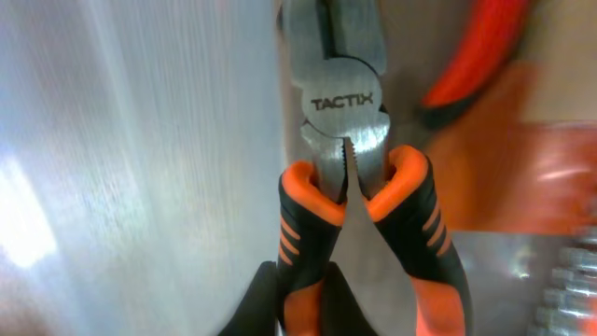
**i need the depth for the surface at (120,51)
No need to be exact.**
approximately 12 cm

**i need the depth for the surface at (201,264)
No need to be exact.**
approximately 16 cm

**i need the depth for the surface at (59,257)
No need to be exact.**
approximately 18 cm

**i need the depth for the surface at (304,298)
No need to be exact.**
approximately 8 cm

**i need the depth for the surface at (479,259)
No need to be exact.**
approximately 14 cm

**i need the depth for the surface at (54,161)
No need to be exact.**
approximately 15 cm

